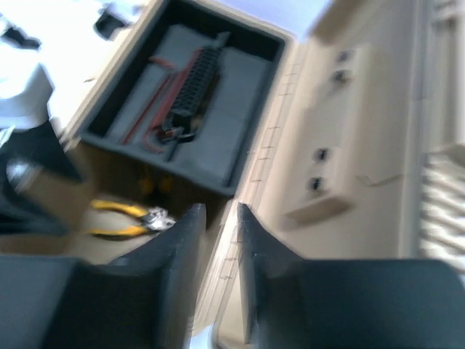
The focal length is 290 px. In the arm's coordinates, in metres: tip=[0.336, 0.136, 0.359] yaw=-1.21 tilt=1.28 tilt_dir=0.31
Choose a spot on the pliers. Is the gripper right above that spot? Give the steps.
Pliers: at (154, 219)
Going straight down, the gripper lands at: (195, 258)
Error right in the image ≈ -0.063 m
Error up in the image ≈ 0.071 m
Image right, in the arm's axes = (cos(yaw), sin(yaw)) = (cos(-1.21), sin(-1.21)) = (0.353, -0.936)
Image up, in the arm's axes = (-sin(yaw), cos(yaw)) = (0.936, 0.353)
Move = error right × image right + error up × image up = -0.063 × (0.353, -0.936) + 0.071 × (0.936, 0.353) = (0.044, 0.084) m
New position = tip + move = (0.336, 0.136) + (0.044, 0.084) = (0.380, 0.220) m
Length of the move = √(0.044² + 0.084²) = 0.095 m
Lined up (within 0.02 m)? 0.095 ≥ 0.02, so no
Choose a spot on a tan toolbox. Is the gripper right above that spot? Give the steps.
Tan toolbox: at (331, 174)
Going straight down, the gripper lands at: (195, 258)
Error right in the image ≈ 0.089 m
Error up in the image ≈ 0.044 m
Image right, in the arm's axes = (cos(yaw), sin(yaw)) = (cos(-1.21), sin(-1.21)) = (0.353, -0.936)
Image up, in the arm's axes = (-sin(yaw), cos(yaw)) = (0.936, 0.353)
Move = error right × image right + error up × image up = 0.089 × (0.353, -0.936) + 0.044 × (0.936, 0.353) = (0.073, -0.068) m
New position = tip + move = (0.336, 0.136) + (0.073, -0.068) = (0.409, 0.068) m
Length of the move = √(0.073² + (-0.068)²) = 0.100 m
Lined up (within 0.02 m)? 0.100 ≥ 0.02, so no
